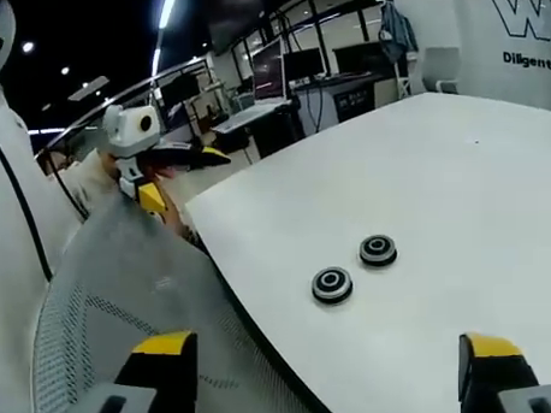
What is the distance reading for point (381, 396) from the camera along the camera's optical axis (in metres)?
0.15

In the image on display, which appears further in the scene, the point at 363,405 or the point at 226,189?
the point at 226,189

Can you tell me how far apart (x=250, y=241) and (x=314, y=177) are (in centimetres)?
20.6

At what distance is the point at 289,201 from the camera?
1.547ft

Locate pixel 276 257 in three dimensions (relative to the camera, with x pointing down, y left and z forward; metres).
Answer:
(0.071, 0.000, 0.353)

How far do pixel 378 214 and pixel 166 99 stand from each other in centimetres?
391.3

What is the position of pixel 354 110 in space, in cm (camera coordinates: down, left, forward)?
(-93.6, -72.6, 224.2)

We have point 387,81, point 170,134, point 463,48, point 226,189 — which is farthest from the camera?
point 170,134

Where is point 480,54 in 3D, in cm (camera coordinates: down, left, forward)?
(-141.0, -171.9, 140.0)

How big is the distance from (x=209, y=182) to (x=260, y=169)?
8.616 feet

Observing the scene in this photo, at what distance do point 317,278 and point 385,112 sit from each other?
78.4 centimetres

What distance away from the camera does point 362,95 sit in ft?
7.19

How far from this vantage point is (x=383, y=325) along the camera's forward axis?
20.8 cm

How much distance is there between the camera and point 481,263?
0.689 feet

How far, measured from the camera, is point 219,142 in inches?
153.72

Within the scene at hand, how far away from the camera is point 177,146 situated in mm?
367

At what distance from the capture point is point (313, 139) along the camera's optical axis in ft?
2.50

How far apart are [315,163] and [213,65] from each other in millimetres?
5355

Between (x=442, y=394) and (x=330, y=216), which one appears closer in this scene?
(x=442, y=394)

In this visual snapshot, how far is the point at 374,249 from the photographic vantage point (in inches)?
10.67

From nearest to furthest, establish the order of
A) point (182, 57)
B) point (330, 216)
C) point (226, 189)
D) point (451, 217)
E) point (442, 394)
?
point (442, 394), point (451, 217), point (330, 216), point (226, 189), point (182, 57)

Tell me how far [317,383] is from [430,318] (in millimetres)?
123

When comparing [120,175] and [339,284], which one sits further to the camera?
[120,175]
